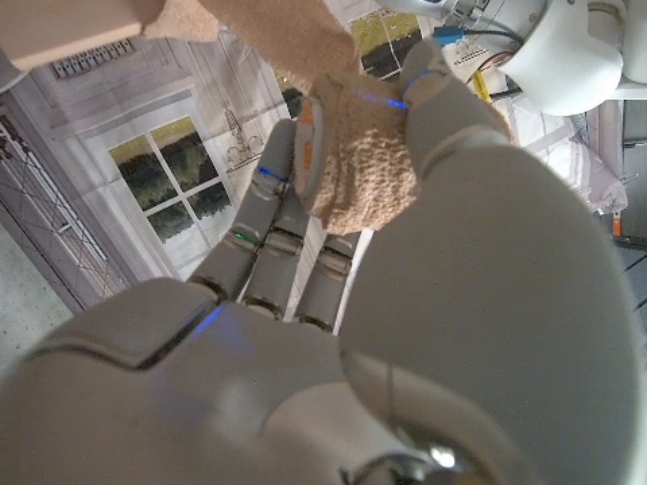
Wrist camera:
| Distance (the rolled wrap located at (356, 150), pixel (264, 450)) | 8.0 centimetres |
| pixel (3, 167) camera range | 52.3 centimetres |
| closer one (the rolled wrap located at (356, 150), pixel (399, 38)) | the rolled wrap located at (356, 150) |
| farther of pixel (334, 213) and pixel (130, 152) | pixel (130, 152) |
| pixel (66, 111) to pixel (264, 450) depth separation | 50.6 centimetres |
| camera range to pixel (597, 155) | 90.3 centimetres |
